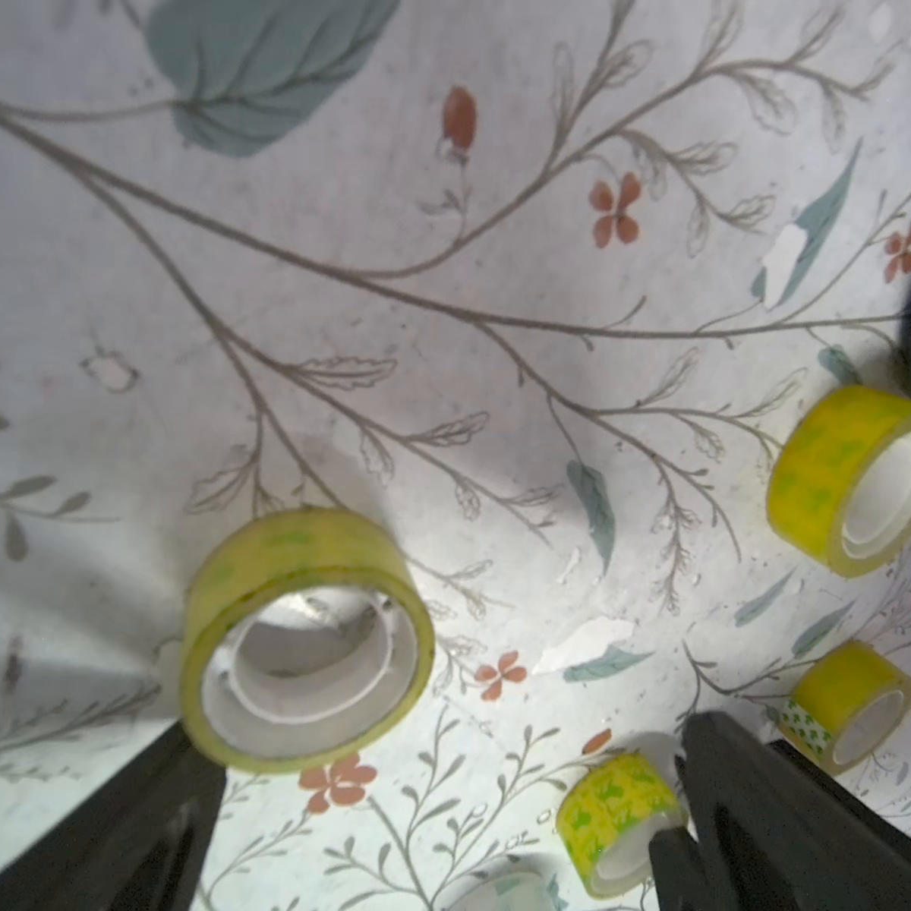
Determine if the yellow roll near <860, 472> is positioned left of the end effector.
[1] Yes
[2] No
2
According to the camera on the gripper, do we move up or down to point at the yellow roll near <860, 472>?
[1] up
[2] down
1
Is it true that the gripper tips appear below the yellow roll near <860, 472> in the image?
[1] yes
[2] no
1
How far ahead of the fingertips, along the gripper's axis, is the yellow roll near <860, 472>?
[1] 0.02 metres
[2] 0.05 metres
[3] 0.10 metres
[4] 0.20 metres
2
